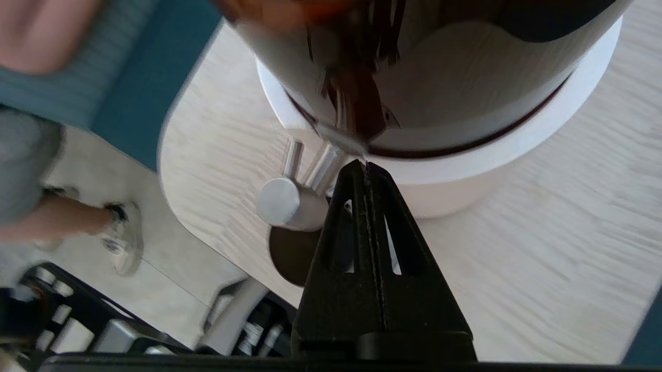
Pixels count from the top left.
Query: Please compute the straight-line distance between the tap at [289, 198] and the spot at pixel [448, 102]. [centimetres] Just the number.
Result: 8.5
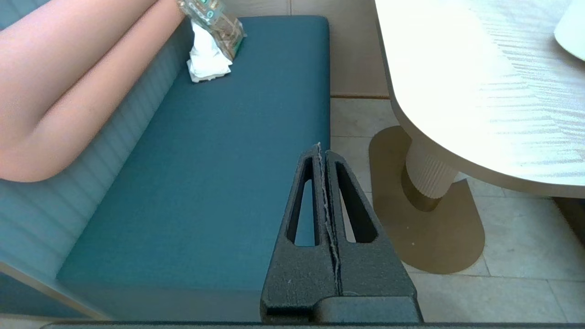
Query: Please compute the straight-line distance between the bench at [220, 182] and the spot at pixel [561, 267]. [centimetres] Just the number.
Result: 119.5
